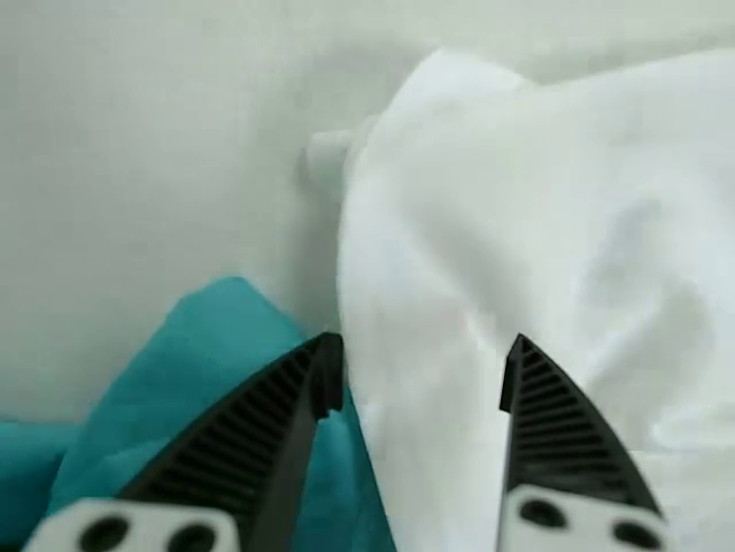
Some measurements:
Q: What is the depth value of the spot at pixel 642,408? I need it in centimetres.
A: ~15.0 centimetres
Q: Between the spot at pixel 542,515 and the teal shirt at 195,380, which is further from where the shot was taken?
A: the teal shirt at 195,380
Q: Quick check: how far is the teal shirt at 195,380 from the spot at pixel 404,86? I need it in centimetres.
A: ~9.5 centimetres
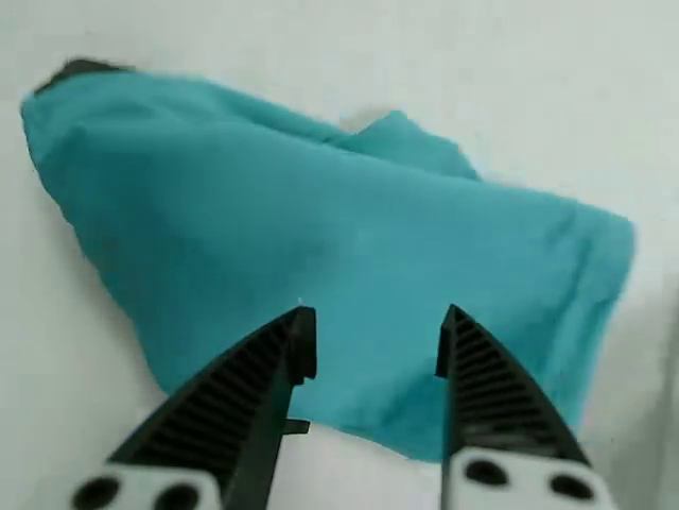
Q: What is the depth value of the crumpled teal shirt at 340,243? I need it in centimetres.
A: ~22.8 centimetres
Q: Between the spot at pixel 649,192 and the spot at pixel 86,27, which is further from where the shot was taken?
A: the spot at pixel 86,27
Q: Quick check: how far is the spot at pixel 619,213 from the crumpled teal shirt at 340,243? I need it in centimetres.
A: ~13.4 centimetres
